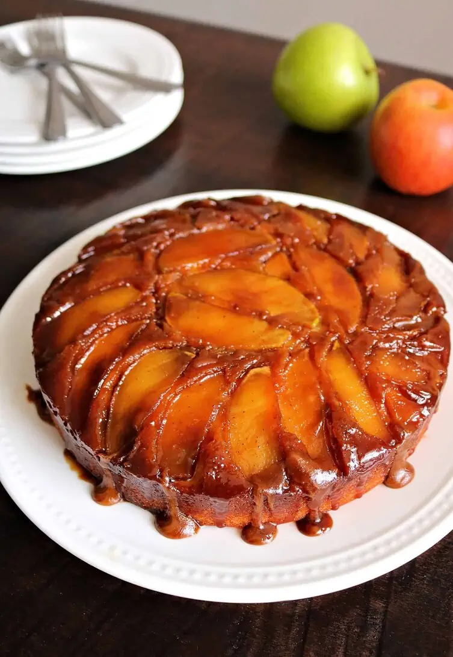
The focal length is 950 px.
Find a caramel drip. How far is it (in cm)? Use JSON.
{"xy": [174, 516], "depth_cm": 51.6}
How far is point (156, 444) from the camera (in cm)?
50.5
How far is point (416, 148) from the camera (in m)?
0.692
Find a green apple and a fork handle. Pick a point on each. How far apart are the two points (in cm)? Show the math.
Green apple: pixel (326, 78), depth: about 73.5 cm
Fork handle: pixel (131, 77), depth: about 77.5 cm
Gap in the image plane: about 15.6 cm
Depth gap = 77.5 - 73.5 = 4.0 cm
Straight-line distance = sqrt(gap in the image plane^2 + depth gap^2) = sqrt(15.6^2 + 4.0^2) = 16.1 cm
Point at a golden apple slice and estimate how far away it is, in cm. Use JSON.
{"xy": [252, 294], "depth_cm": 56.2}
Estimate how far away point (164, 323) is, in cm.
54.9
